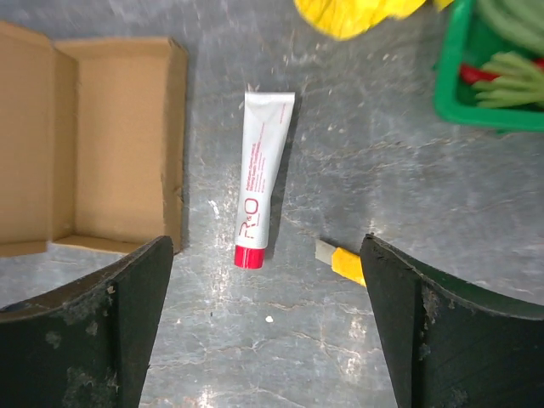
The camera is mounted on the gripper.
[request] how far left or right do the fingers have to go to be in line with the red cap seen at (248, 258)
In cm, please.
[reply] Left by 1.7 cm.
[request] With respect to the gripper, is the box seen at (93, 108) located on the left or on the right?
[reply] Left.
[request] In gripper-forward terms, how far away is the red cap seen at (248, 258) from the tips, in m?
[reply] 0.072 m.
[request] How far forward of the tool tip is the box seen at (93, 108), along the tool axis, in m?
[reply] 0.222 m.
